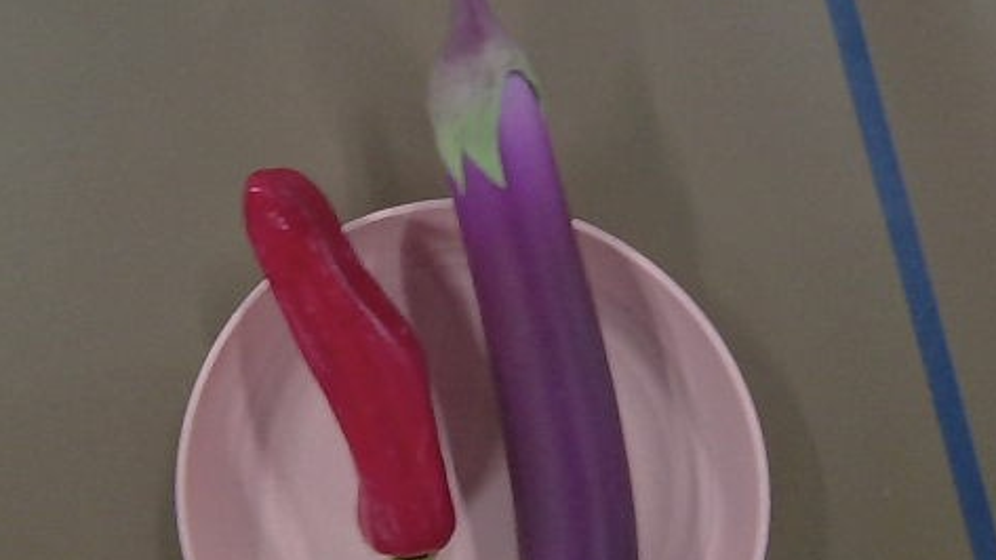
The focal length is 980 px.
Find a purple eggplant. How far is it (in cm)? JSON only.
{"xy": [535, 300], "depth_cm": 31.0}
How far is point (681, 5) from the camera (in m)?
0.373
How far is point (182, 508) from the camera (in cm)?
33.4
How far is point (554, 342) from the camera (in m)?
0.312
